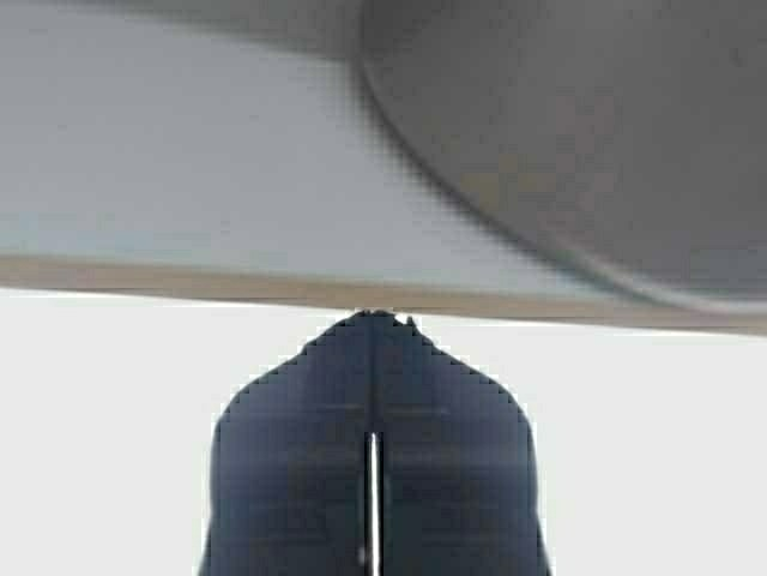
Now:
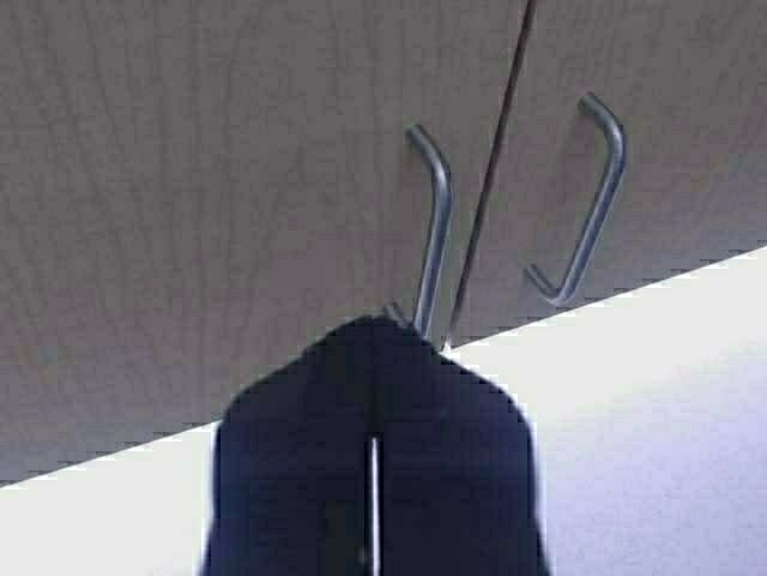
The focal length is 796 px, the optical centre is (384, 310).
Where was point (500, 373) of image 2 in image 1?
[617, 449]
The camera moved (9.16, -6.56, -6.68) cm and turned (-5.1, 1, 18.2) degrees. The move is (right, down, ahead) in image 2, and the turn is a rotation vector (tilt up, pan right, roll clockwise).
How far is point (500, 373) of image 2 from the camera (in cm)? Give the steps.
In image 1: (617, 449)
Lens distortion: small
With the camera's turn undone = (617, 449) rotated by (5.1, -1, -18.2) degrees = (621, 301)
Disparity in x = 621 − 500 = 121 px
Pixels from centre = 621 − 384 = 237 px
Depth = (focal length × move right − pixels from centre × move ahead) / disparity = (796 × 9.16 − 237 × (-6.68)) / 121 = (7291.36 − (-1583.16)) / 121 = 8874.52 / 121 = 73.3 cm
